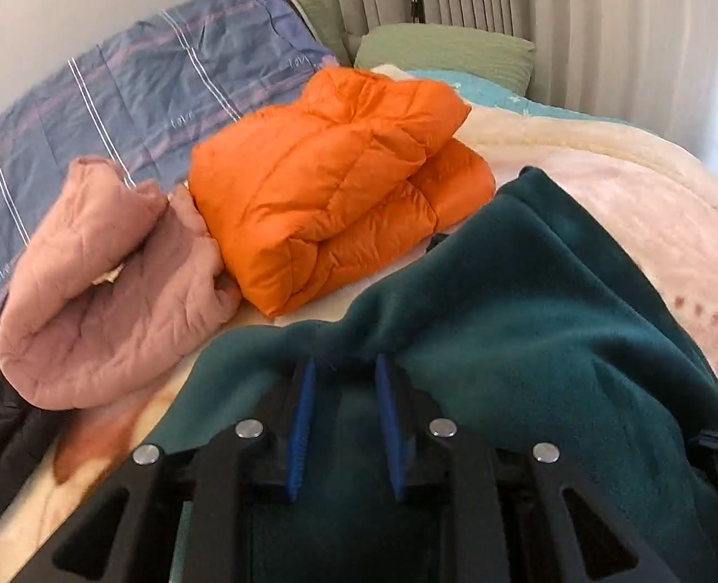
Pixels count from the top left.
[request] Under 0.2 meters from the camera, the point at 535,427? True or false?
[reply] true
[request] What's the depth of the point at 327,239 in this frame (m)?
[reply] ~0.223 meters
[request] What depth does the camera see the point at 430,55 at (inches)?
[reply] ~28.9 inches
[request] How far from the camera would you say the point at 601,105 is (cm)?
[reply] ~66.9 centimeters
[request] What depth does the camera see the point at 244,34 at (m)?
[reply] ~0.716 meters
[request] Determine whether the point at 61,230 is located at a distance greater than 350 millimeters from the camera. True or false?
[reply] false
